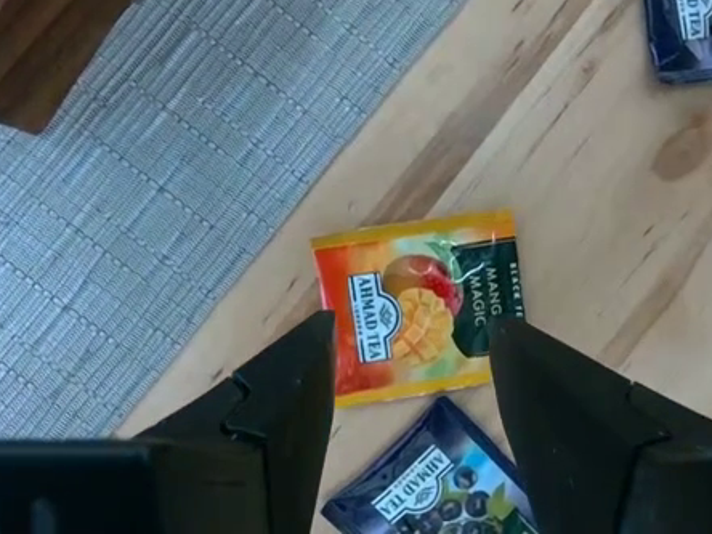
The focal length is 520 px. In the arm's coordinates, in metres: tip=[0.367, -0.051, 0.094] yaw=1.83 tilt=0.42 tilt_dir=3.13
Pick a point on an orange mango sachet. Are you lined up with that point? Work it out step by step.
Orange mango sachet: at (419, 305)
Where the gripper would land: (381, 314)
Error right in the picture: about 0.014 m
Error up in the picture: about 0.003 m
Picture right, in the arm's axes = (cos(yaw), sin(yaw)) = (cos(1.83), sin(1.83)) = (-0.256, 0.967)
Picture up, in the arm's axes = (-sin(yaw), cos(yaw)) = (-0.967, -0.256)
Move = error right * picture right + error up * picture up = 0.014 * (-0.256, 0.967) + 0.003 * (-0.967, -0.256) = (-0.006, 0.013) m
New position = tip + move = (0.367, -0.051) + (-0.006, 0.013) = (0.361, -0.038) m
Length of the move = sqrt((-0.006)^2 + 0.013^2) = 0.014 m
Lined up (within 0.02 m)? 0.014 < 0.02, so yes
